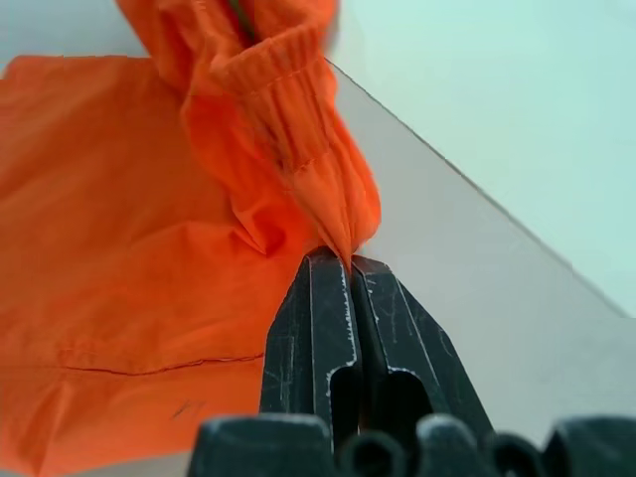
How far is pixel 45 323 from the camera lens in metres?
0.174

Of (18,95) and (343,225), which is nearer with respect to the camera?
(343,225)

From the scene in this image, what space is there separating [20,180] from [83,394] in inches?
4.94

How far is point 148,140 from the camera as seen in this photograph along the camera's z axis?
0.218 m

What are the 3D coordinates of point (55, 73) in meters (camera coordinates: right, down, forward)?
(-0.155, -0.099, 0.233)

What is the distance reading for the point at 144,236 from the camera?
0.193 metres

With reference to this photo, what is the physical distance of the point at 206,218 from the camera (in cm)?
19.2

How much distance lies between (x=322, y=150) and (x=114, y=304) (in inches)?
5.51

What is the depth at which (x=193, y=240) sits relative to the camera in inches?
7.40

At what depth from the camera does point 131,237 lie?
0.637ft

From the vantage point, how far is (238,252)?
0.612 ft

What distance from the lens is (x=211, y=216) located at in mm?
192

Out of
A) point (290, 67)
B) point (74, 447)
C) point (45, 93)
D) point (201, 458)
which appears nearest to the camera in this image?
point (201, 458)

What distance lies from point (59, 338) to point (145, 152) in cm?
10.4

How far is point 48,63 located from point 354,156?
239 millimetres

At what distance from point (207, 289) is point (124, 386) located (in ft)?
0.169

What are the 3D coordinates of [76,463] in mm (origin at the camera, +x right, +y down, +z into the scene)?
(-93, 89, 152)

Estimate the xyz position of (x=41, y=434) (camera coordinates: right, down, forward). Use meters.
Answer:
(-0.107, 0.078, 0.152)

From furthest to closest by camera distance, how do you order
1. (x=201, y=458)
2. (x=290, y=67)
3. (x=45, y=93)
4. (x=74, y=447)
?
(x=45, y=93)
(x=74, y=447)
(x=290, y=67)
(x=201, y=458)

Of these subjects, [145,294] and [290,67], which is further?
[145,294]

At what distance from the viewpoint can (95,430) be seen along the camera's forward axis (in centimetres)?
15.1

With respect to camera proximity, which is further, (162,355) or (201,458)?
(162,355)

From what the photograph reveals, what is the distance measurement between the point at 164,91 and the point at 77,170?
6.6 cm
